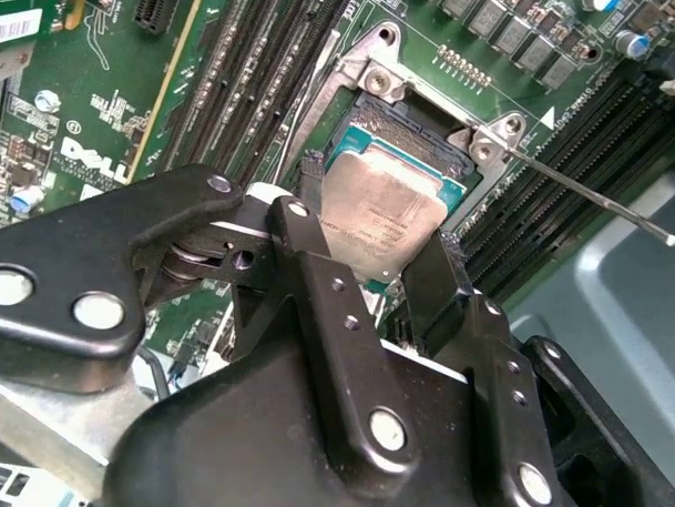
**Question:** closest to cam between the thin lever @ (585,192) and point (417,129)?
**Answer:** The thin lever @ (585,192)

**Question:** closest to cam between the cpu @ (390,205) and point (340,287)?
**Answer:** Point (340,287)

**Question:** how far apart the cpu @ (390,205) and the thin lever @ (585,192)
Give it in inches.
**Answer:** 2 inches

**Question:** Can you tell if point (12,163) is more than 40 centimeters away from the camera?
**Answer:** No

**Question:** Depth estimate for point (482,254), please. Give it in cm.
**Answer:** 19 centimeters

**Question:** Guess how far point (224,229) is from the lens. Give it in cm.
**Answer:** 10 centimeters

